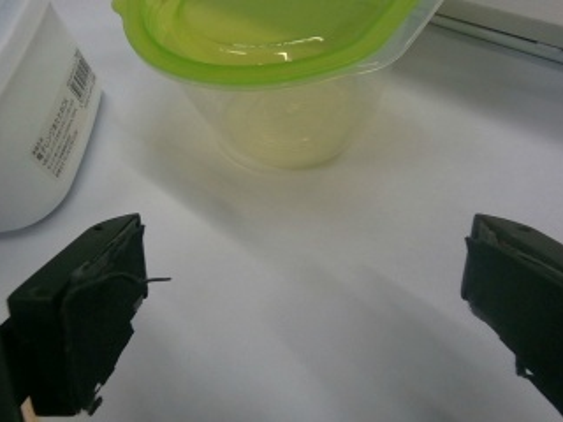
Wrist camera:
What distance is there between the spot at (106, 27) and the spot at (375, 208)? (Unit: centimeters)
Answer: 22 cm
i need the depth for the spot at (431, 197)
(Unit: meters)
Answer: 0.15 m
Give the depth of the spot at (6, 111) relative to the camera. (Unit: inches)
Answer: 5 in
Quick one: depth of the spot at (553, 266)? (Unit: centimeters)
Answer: 7 cm
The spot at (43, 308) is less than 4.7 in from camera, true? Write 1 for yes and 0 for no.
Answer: 1
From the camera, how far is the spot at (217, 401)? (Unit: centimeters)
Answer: 13 cm
